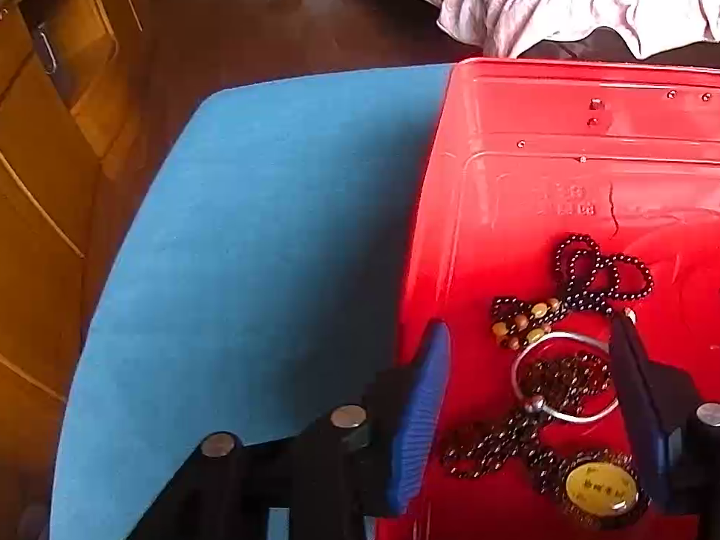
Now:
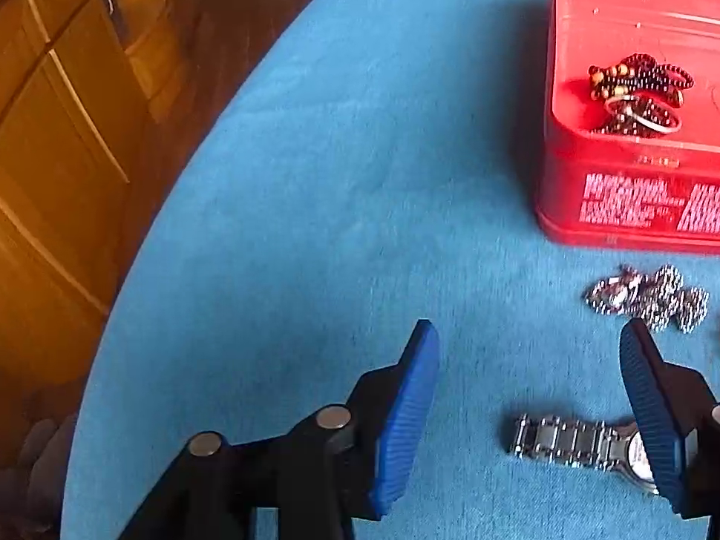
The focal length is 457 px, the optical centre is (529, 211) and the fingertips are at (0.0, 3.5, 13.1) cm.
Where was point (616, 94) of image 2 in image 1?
[530, 343]
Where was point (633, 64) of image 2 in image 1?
[563, 269]
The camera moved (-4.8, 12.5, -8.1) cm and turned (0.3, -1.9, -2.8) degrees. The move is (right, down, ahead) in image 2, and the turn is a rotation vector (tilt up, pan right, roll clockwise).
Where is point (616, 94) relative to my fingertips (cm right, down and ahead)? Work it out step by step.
Same point in image 1: (530, 343)
Lens distortion: small
Without the rotation = (530, 343) rotated by (-0.3, 1.9, 2.8) degrees = (539, 346)
Disparity in y = 346 - 94 = 252 px
Pixels from centre = 346 - 211 = 135 px
Depth = (focal length * move down - pixels from centre * move ahead) / disparity = (457 * 12.5 - 135 * (-8.1)) / 252 = (5712.5 - (-1093.5)) / 252 = 6806 / 252 = 27.0 cm
Right of the camera ≈ 5.3 cm
Down from the camera ≈ -7.2 cm
Offset = (right, down, depth) - fingertips = (5.3, -7.2, 27.0) - (0.0, 3.5, 13.1) = (5.3, -10.7, 13.9) cm
Between the fingers? no
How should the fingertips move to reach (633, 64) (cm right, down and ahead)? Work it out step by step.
Same point in image 1: (563, 269)
Lens distortion: small
Without the rotation = (563, 269) rotated by (-0.3, 1.9, 2.8) degrees = (575, 274)
Disparity in y = 274 - 64 = 210 px
Pixels from centre = 274 - 211 = 63 px
Depth = (focal length * move down - pixels from centre * move ahead) / disparity = (457 * 12.5 - 63 * (-8.1)) / 210 = (5712.5 - (-510.3)) / 210 = 6222.8 / 210 = 29.6 cm
Right of the camera ≈ 7.1 cm
Down from the camera ≈ -10.1 cm
Offset = (right, down, depth) - fingertips = (7.1, -10.1, 29.6) - (0.0, 3.5, 13.1) = (7.1, -13.6, 16.5) cm
Between the fingers? no
